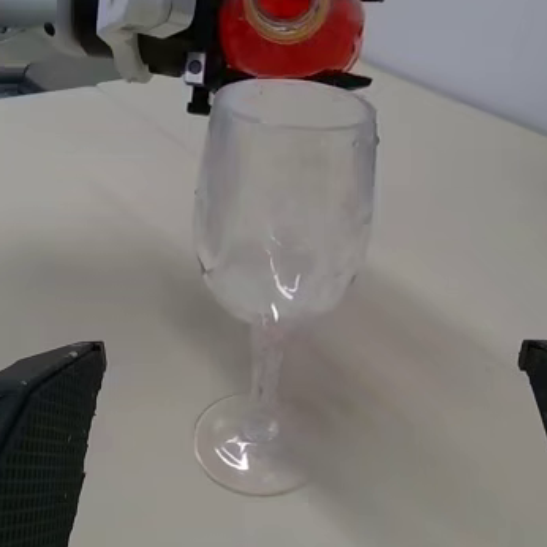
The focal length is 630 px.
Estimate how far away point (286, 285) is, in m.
0.241
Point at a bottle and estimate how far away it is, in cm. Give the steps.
Location: (291, 16)
Edges: (220, 13), (362, 13)
Size in the image = 362 − 220 = 142 px
True size ≈ 6.2 cm
Depth = focal length × true size ÷ size in the image = 630 × 6.2 ÷ 142 = 27.5 cm
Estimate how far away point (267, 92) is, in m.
0.227
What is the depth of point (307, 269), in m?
0.240
